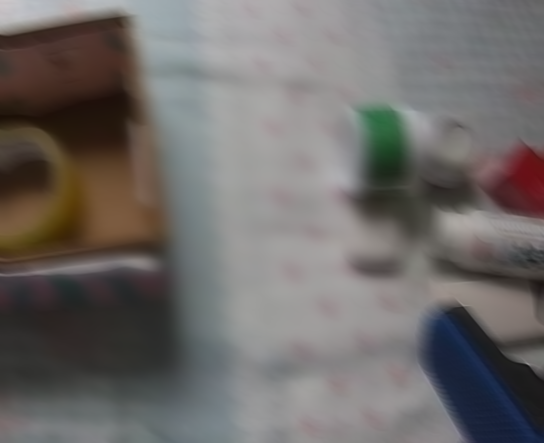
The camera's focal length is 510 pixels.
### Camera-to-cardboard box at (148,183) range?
That's 32.1 cm.

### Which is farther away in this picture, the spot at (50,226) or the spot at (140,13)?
The spot at (140,13) is deeper.

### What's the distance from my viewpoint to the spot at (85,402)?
Maybe 35.7 cm.

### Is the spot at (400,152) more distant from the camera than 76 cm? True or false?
False

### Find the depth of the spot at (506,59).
Approximately 50.4 cm.

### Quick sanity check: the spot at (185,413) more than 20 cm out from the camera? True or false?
True

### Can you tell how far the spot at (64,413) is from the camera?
I'd say 35.3 cm.

